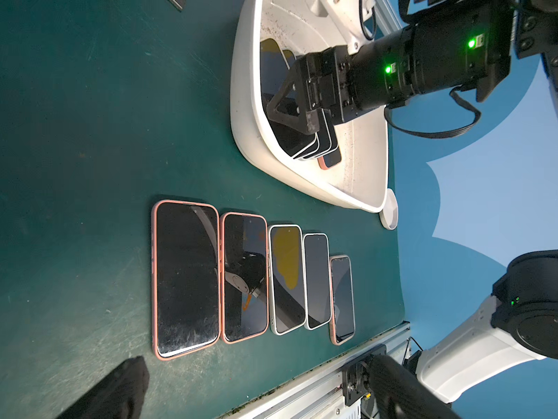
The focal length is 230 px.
the pink-cased phone at column 165, row 201 vertical alignment error from the gripper axis, hand camera = Up by 0.3 cm.
the top phone at column 184, row 223 forward offset from the gripper tips along the tool axis = 15.9 cm.
the top phone at column 184, row 223 lateral position vs fingertips = Left by 7.9 cm.
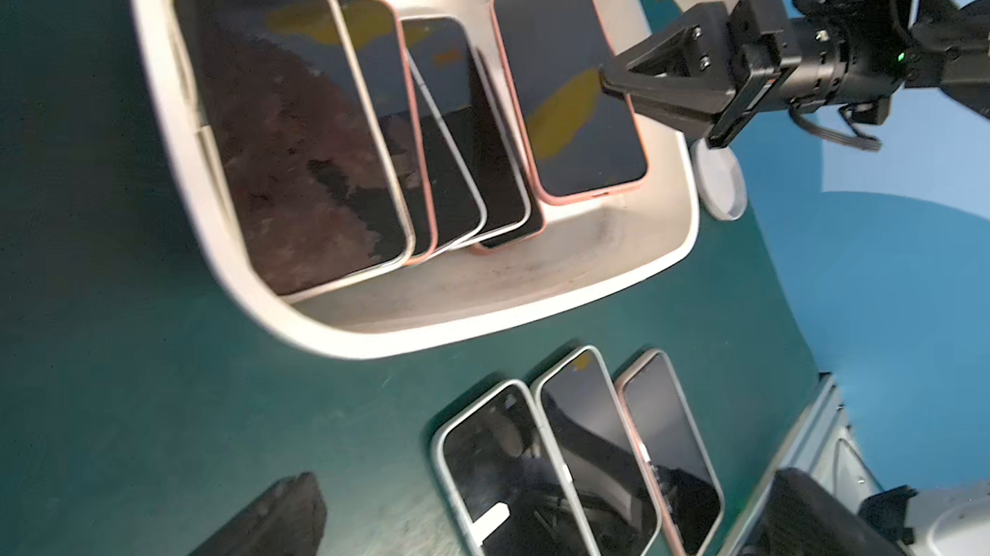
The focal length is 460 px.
the pink-cased phone at column 655, row 353 forward offset from the gripper tips along the tool axis = 25.2 cm.
the pink-cased phone at column 655, row 353 lateral position vs fingertips = Right by 9.5 cm.
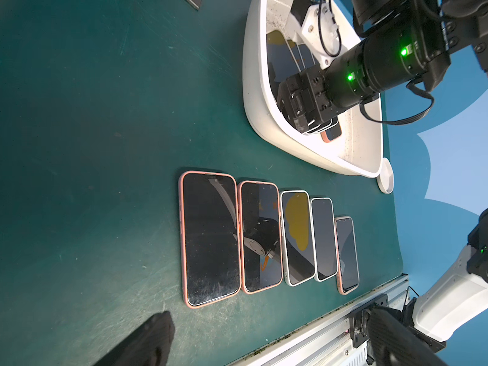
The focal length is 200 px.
the phone at column 207, row 191 forward offset from the gripper tips along the tool axis = 16.8 cm.
the phone at column 207, row 191 lateral position vs fingertips = Left by 8.0 cm.
